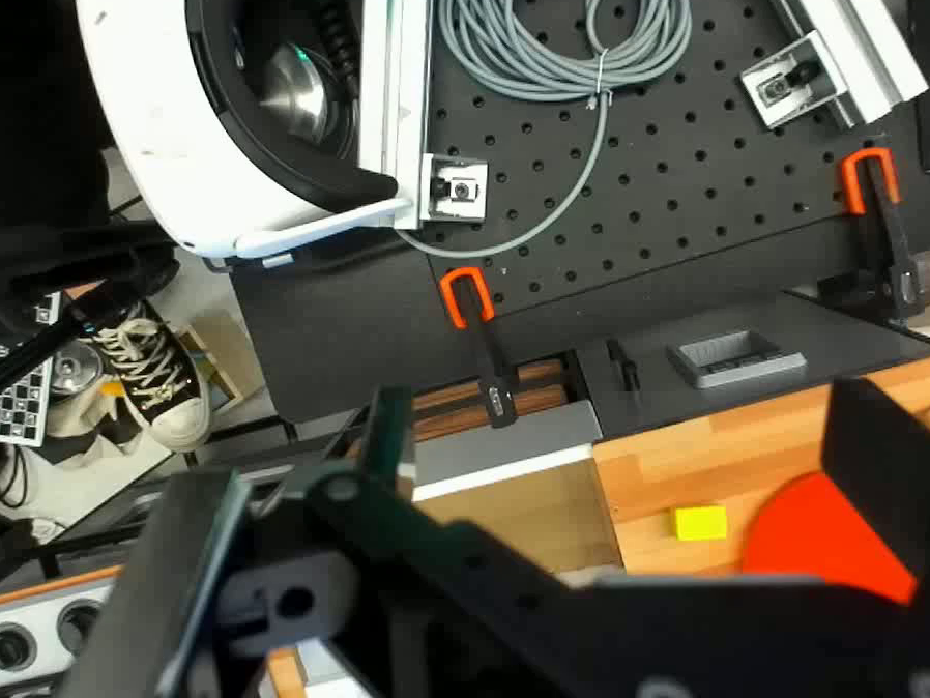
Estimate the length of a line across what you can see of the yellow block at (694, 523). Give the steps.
True span ≈ 4.4 cm
Edges: (676, 525), (727, 521)
Apparent span = √((727 - 676)² + (525 - 521)²) = 51 px
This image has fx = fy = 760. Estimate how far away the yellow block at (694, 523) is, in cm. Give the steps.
Depth = focal length · true span / apparent span = 760 · 4.4 / 51 = 65.6 cm
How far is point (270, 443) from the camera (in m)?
1.22
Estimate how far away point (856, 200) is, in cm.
49.8
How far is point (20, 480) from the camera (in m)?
1.42
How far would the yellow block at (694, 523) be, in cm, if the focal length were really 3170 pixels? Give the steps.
Depth = focal length · true span / apparent span = 3170 · 4.4 / 51 = 273.5 cm
